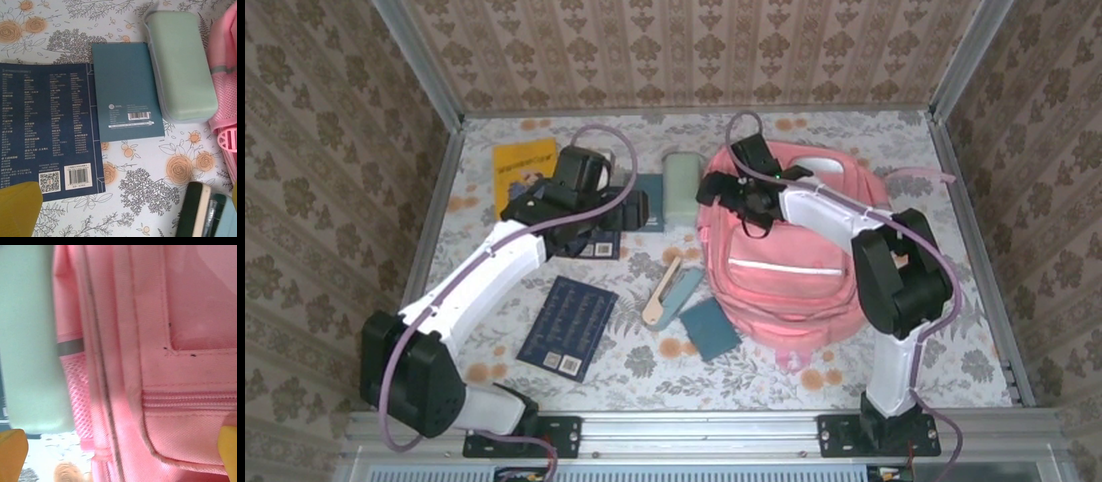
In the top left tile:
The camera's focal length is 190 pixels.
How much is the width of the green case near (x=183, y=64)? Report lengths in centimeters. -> 7.7
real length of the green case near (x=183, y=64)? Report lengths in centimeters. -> 17.0
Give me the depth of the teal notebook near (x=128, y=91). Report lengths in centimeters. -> 28.0
